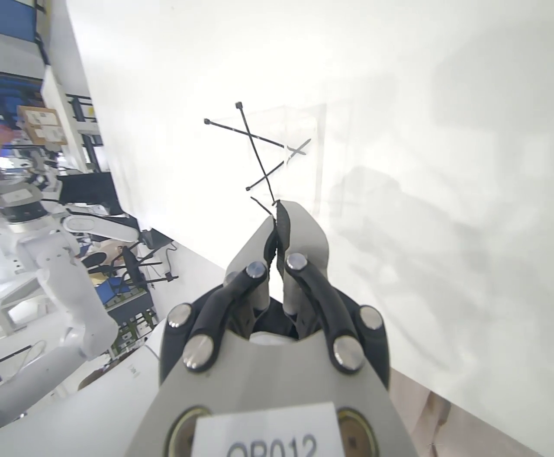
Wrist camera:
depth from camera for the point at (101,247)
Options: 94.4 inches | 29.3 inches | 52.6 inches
94.4 inches
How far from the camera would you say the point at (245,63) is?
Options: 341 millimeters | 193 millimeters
193 millimeters
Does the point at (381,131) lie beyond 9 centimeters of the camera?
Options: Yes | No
Yes
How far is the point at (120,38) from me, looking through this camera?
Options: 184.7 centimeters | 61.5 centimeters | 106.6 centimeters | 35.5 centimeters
35.5 centimeters
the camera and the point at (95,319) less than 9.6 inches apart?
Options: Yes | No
No
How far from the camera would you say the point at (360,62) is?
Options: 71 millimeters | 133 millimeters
133 millimeters
